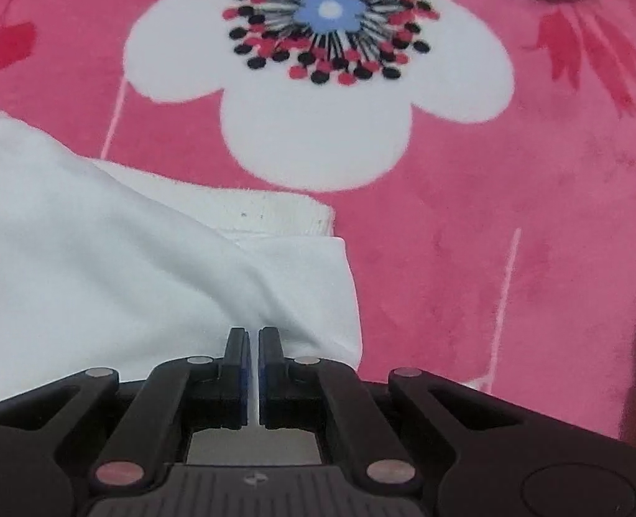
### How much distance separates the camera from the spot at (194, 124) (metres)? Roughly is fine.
About 0.22 metres

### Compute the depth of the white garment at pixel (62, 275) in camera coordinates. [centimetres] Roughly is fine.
About 15 centimetres

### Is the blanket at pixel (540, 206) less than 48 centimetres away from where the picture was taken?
Yes

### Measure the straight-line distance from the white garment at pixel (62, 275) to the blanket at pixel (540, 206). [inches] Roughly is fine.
About 9 inches

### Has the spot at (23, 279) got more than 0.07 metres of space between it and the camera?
Yes

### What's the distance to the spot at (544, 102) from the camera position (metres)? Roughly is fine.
About 0.25 metres

